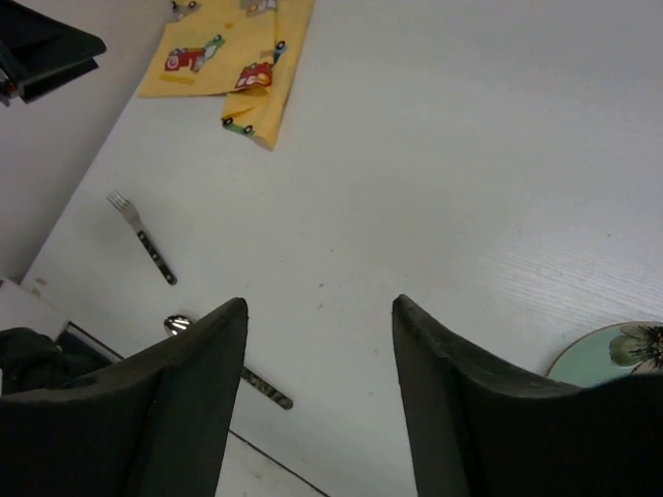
[request] At what distance from the camera does the spot at (505, 196) appear? (Unit: m)
[reply] roughly 0.47 m
[request] At what distance from the camera does the spot at (6, 370) appear? (Unit: m)
[reply] roughly 0.45 m
[request] At what distance from the camera does the spot at (33, 374) appear? (Unit: m)
[reply] roughly 0.47 m
[request] At what distance from the camera does the spot at (128, 76) appear? (Unit: m)
[reply] roughly 0.79 m
[request] At what distance from the camera does the spot at (617, 199) appear? (Unit: m)
[reply] roughly 0.43 m
[request] At what distance from the camera does the spot at (321, 101) appear? (Unit: m)
[reply] roughly 0.61 m
[request] Work out how far the spot at (303, 405) is from the camera's viewpoint. (Unit: m)
[reply] roughly 0.48 m
[request] Distance, the spot at (321, 101) to the spot at (303, 405)? (Unit: m)
[reply] roughly 0.42 m
